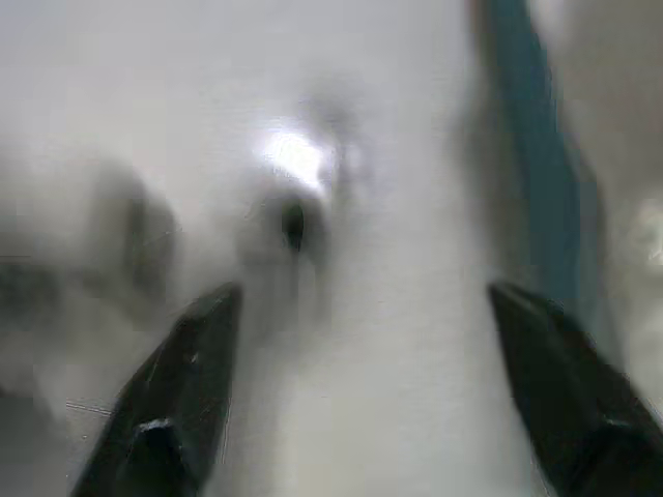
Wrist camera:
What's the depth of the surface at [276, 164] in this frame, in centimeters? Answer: roughly 65.2 cm
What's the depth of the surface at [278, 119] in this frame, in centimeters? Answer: roughly 63.1 cm
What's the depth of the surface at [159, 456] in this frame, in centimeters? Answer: roughly 6.9 cm
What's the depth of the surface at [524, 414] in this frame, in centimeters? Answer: roughly 9.4 cm
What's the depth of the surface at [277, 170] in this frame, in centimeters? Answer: roughly 65.5 cm
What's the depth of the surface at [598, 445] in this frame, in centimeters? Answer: roughly 7.0 cm
